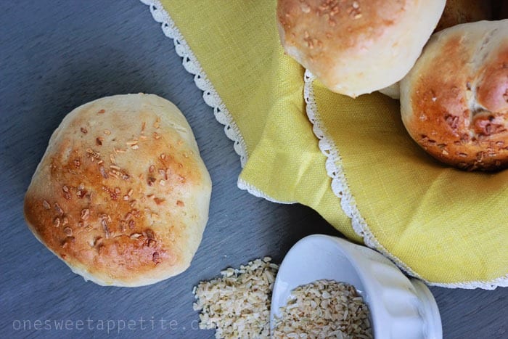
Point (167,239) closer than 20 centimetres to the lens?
nope

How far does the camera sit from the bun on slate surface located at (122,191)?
around 39.8 centimetres

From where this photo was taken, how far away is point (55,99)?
around 44.1 centimetres

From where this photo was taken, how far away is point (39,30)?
around 44.0 centimetres

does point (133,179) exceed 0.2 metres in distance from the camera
yep

